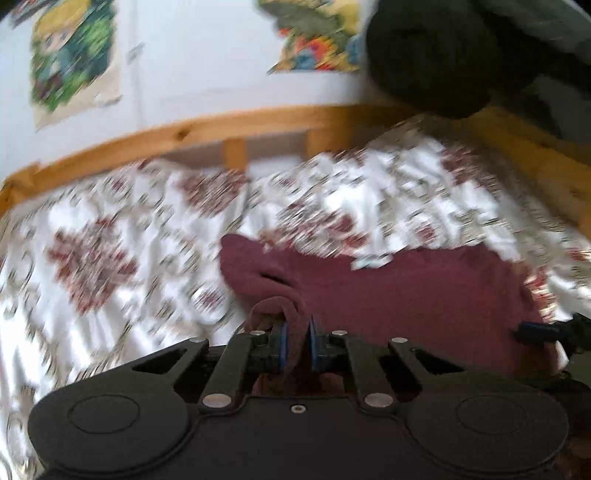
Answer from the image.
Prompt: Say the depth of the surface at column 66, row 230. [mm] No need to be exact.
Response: 330 mm

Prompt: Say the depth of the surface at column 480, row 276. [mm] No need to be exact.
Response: 324 mm

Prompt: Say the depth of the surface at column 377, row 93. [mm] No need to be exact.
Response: 641 mm

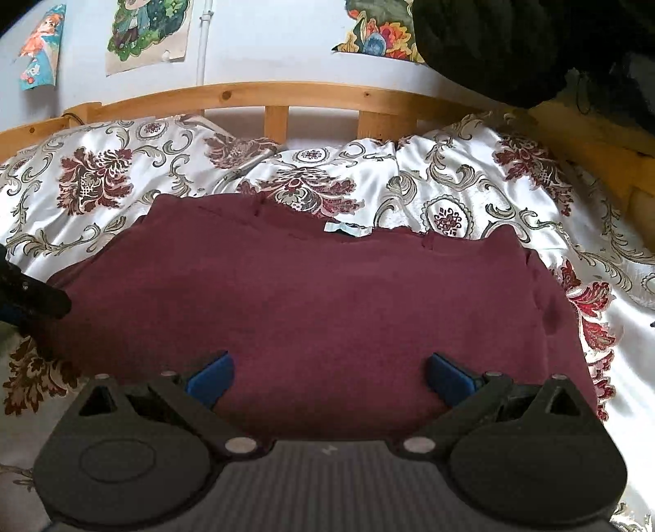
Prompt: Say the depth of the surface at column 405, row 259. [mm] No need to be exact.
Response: 257 mm

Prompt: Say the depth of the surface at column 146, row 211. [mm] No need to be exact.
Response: 351 mm

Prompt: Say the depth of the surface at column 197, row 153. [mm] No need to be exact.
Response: 506 mm

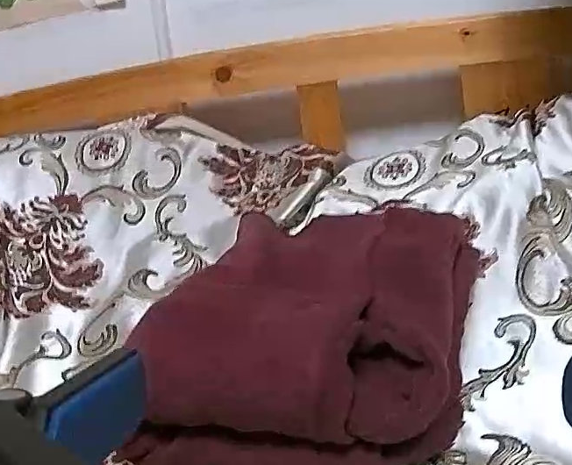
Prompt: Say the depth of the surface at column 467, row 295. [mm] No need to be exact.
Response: 458 mm

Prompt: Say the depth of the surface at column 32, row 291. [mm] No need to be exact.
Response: 586 mm

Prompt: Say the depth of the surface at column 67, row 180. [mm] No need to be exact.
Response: 707 mm

